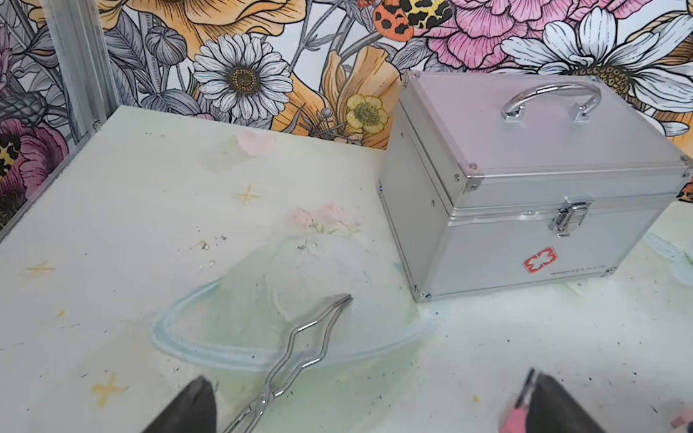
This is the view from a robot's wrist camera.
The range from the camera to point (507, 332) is 0.43 m.
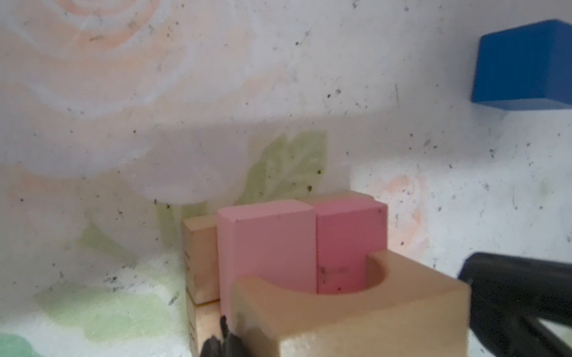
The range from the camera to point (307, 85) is 0.14 m.
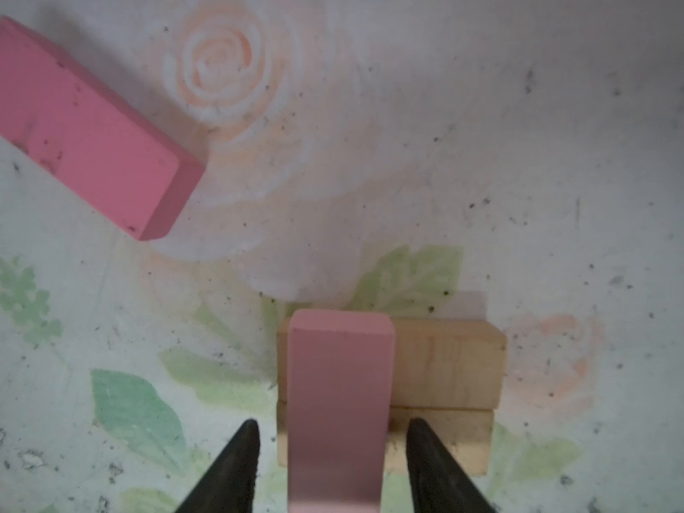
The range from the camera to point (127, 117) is 0.08 m.
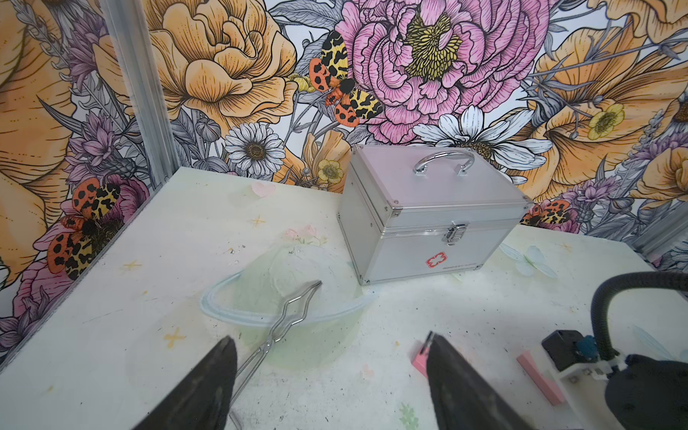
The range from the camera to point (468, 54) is 0.43 m.
